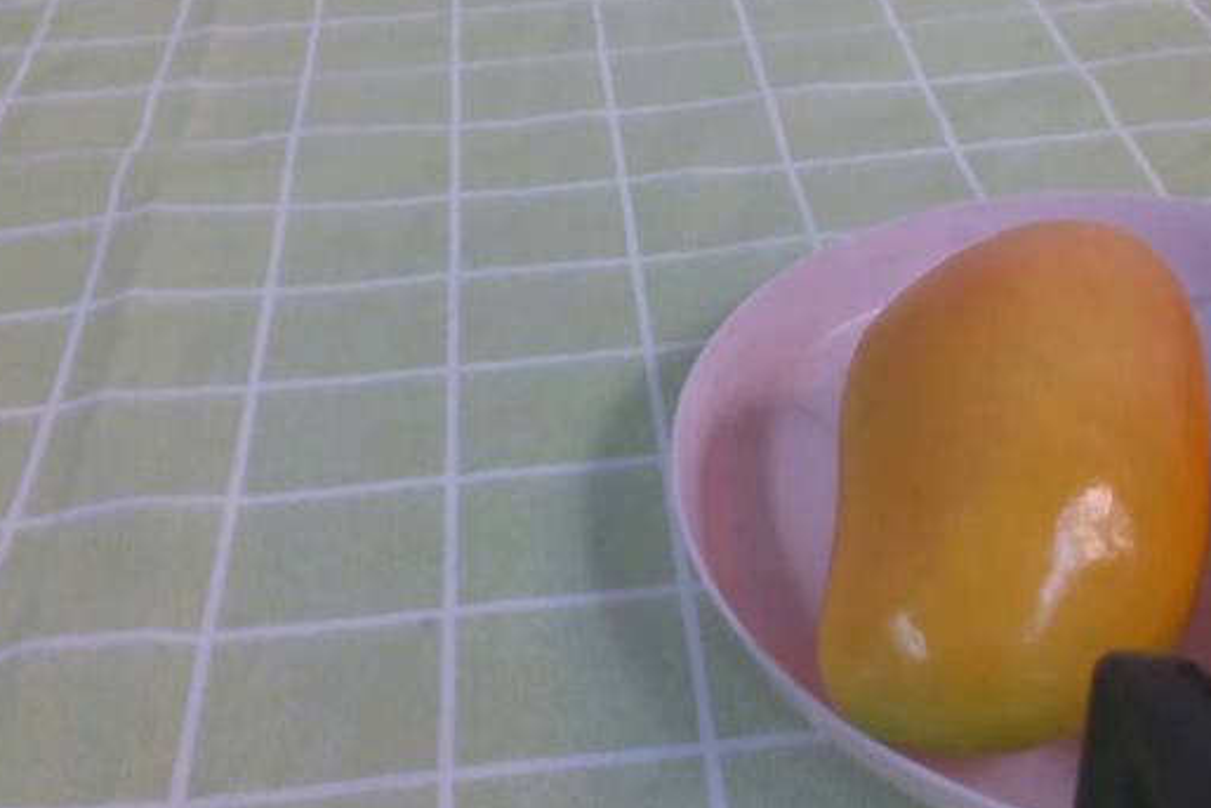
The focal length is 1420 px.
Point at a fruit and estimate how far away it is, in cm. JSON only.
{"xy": [1026, 502], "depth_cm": 22.8}
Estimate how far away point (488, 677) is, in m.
0.28
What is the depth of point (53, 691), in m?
0.28
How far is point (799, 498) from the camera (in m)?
0.31
